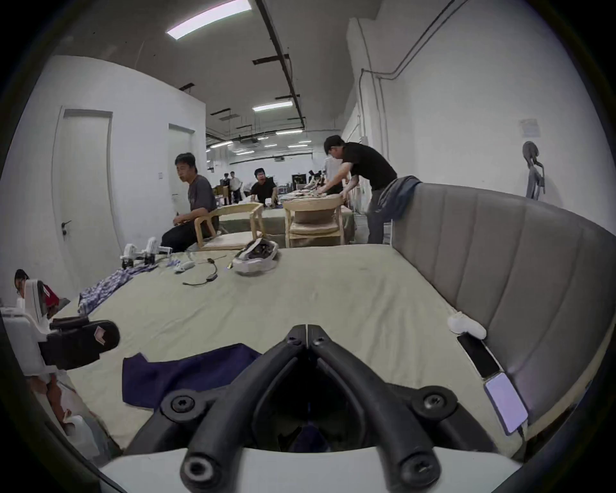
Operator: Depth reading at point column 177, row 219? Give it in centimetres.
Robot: 140
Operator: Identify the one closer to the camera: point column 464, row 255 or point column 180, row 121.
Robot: point column 464, row 255
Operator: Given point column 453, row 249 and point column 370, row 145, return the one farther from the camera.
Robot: point column 370, row 145
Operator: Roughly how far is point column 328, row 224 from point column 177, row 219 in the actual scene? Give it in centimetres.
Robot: 146
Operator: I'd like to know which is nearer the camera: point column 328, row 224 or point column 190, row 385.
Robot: point column 190, row 385
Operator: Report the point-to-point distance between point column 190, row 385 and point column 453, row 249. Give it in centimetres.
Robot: 80
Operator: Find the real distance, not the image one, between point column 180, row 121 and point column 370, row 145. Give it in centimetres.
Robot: 379
